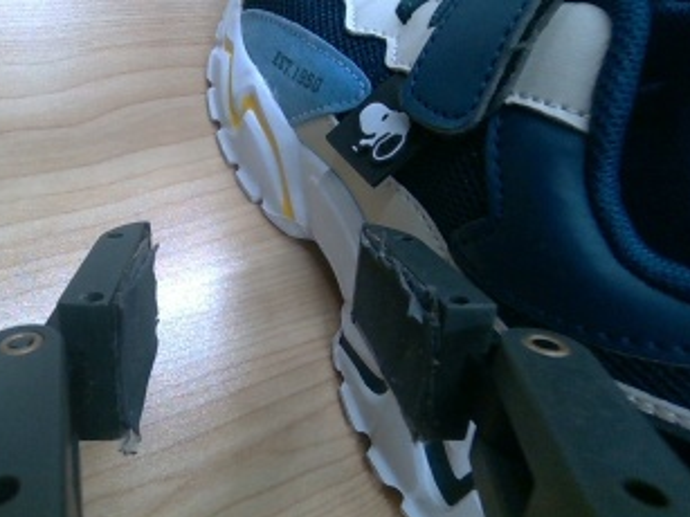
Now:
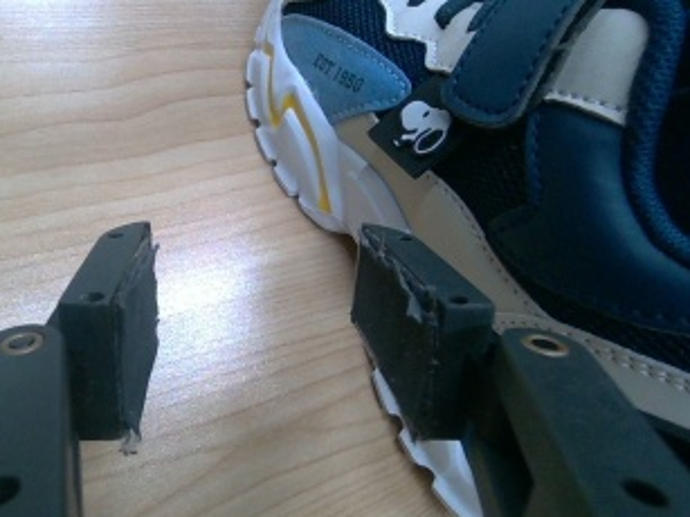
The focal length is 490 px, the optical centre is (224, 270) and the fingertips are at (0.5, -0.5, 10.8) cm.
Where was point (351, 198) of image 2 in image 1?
[314, 205]
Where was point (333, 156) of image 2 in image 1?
[295, 160]
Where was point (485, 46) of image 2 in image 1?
[443, 45]
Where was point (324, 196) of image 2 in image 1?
[287, 202]
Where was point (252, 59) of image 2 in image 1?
[213, 57]
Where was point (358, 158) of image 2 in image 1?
[320, 162]
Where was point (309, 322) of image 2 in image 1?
[274, 335]
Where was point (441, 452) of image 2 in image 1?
[410, 471]
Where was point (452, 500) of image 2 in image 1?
out of view
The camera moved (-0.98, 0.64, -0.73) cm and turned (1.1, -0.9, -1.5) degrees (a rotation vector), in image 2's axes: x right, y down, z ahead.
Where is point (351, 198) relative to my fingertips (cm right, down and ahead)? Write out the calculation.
In image 1: (314, 205)
Lens distortion: small
With the camera's turn undone = (314, 205) rotated by (-1.1, 0.9, 1.5) degrees = (323, 217)
Parallax in x = 323 - 351 = -28 px
Pixels from centre = 323 - 224 = 99 px
Depth = (focal length × move right - pixels from centre × move ahead) / parallax = (490 × (-0.98) - 99 × (-0.73)) / (-28) = (-480.2 - (-72.27)) / (-28) = -407.93 / (-28) = 14.6 cm
Right of the camera = (x - centre x) × depth / focal length = (351 - 224) × 14.6 / 490 = 3.8 cm
Down from the camera = (y - centre y) × depth / focal length = (198 - 270) × 14.6 / 490 = -2.1 cm
Offset = (right, down, depth) - fingertips = (3.8, -2.1, 14.6) - (0.5, -0.5, 10.8) = (3.3, -1.6, 3.8) cm
Is that point where the fingertips would close? no
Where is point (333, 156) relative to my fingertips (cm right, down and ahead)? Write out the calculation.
In image 1: (295, 160)
Lens distortion: small
With the camera's turn undone = (295, 160) rotated by (-1.1, 0.9, 1.5) degrees = (305, 172)
Parallax in x = 305 - 333 = -28 px
Pixels from centre = 305 - 224 = 81 px
Depth = (focal length × move right - pixels from centre × move ahead) / parallax = (490 × (-0.98) - 81 × (-0.73)) / (-28) = (-480.2 - (-59.13)) / (-28) = -421.07 / (-28) = 15.0 cm
Right of the camera = (x - centre x) × depth / focal length = (333 - 224) × 15.0 / 490 = 3.3 cm
Down from the camera = (y - centre y) × depth / focal length = (156 - 270) × 15.0 / 490 = -3.5 cm
Offset = (right, down, depth) - fingertips = (3.3, -3.5, 15.0) - (0.5, -0.5, 10.8) = (2.8, -3.0, 4.2) cm
Is that point where the fingertips would close? no
